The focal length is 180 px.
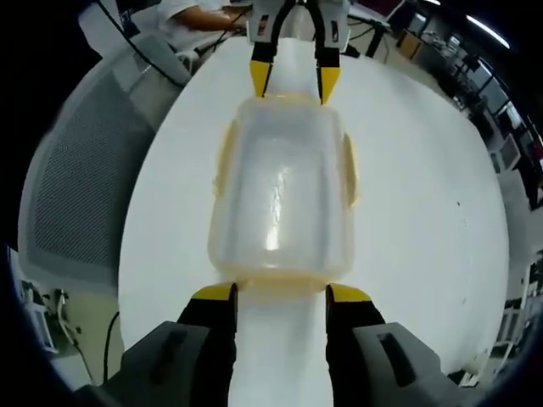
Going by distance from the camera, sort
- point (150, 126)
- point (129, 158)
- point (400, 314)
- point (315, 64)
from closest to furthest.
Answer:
point (400, 314)
point (129, 158)
point (150, 126)
point (315, 64)

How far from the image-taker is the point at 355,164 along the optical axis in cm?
22.6

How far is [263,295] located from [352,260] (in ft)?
0.35

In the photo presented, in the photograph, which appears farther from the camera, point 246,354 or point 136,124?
point 136,124

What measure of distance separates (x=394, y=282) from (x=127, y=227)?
14.13 inches

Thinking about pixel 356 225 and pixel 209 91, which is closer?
pixel 356 225

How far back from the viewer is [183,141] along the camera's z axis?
0.22 m

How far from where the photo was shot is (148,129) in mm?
250

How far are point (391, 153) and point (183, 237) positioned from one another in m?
0.32

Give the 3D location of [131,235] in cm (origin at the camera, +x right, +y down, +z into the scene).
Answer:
(-19.3, 3.8, 17.6)

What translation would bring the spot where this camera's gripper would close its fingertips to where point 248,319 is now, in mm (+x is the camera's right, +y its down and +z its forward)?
(-43, 64, 33)

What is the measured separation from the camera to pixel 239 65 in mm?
290

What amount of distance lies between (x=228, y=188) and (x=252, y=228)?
56 millimetres

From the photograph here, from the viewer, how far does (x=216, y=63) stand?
0.29 metres

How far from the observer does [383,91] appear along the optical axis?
0.996 ft

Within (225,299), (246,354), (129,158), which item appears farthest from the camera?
(129,158)

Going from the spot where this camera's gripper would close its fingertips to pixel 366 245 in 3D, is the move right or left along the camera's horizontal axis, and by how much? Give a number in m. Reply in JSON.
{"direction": "right", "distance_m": 0.095}

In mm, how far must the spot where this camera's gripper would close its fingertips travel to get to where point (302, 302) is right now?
65

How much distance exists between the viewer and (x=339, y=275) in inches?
6.87

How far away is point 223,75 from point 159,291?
0.38 meters

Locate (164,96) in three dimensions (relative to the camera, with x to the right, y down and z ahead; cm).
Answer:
(-22.2, -21.4, 24.8)

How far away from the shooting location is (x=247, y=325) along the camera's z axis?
0.16 metres

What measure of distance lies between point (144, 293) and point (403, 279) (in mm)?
332

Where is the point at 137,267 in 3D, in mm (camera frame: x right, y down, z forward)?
(-176, 77, 165)

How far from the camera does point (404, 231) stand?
20.1cm

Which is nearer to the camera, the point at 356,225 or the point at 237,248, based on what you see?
the point at 237,248

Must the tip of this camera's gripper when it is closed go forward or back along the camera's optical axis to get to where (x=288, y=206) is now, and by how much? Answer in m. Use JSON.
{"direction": "forward", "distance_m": 0.056}
